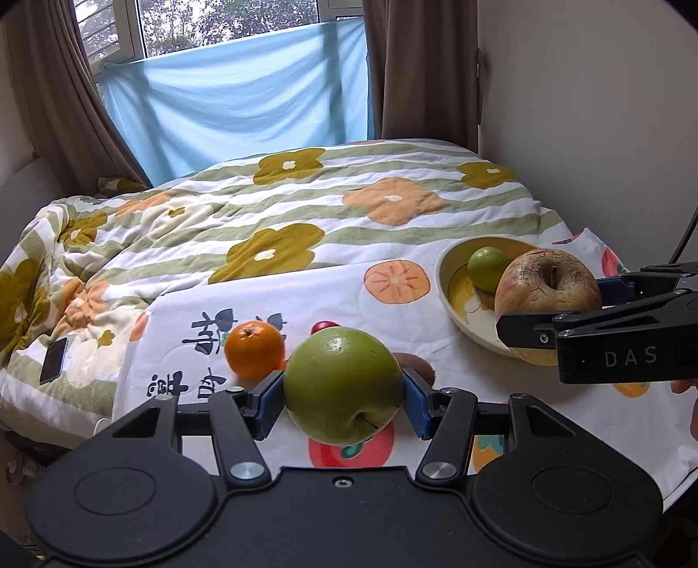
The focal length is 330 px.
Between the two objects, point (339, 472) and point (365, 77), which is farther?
point (365, 77)

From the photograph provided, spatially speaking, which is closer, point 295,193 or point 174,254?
point 174,254

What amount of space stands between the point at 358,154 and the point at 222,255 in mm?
664

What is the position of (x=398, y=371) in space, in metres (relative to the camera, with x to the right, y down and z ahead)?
(0.023, 0.028, 0.133)

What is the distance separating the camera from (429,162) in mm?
1087

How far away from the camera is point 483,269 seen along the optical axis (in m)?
0.35

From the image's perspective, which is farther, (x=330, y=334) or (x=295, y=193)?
(x=295, y=193)

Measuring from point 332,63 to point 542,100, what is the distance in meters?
0.96

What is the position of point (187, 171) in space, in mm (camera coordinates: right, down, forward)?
(-806, -684, 1449)

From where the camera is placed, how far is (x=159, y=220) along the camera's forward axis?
0.94m

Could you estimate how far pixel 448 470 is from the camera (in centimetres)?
6.1

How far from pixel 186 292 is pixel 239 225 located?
0.54 meters

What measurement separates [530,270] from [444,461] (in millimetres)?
143

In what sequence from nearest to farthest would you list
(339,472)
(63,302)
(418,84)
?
(339,472) < (63,302) < (418,84)

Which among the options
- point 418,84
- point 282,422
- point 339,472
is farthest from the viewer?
point 418,84

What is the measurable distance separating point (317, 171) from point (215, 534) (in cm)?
116.5

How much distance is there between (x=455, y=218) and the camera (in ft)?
2.75

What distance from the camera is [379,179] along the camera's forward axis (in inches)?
39.77

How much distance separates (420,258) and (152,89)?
155.9 centimetres

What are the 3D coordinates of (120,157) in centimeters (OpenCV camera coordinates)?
(-111.8, -73.3, 122.6)

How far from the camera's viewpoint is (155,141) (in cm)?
129.9

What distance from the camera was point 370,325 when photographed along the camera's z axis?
36.0cm

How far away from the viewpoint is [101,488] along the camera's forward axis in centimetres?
4.4
